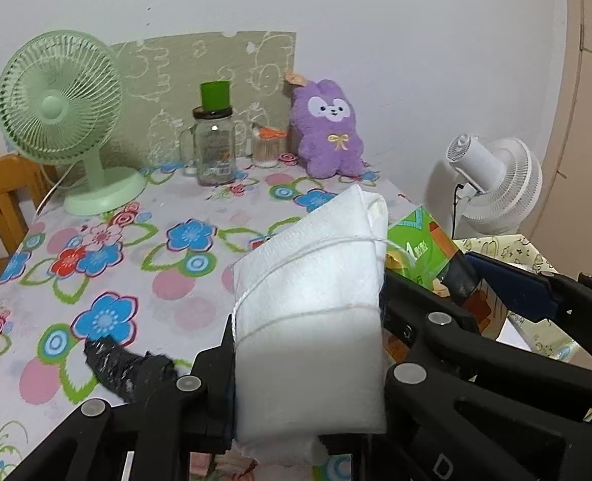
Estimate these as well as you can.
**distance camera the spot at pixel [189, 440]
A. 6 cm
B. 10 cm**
A.

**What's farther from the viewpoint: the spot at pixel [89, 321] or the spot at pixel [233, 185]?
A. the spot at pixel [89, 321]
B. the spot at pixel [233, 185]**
B.

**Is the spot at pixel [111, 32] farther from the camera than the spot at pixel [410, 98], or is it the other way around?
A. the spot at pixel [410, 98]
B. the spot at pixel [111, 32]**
A.

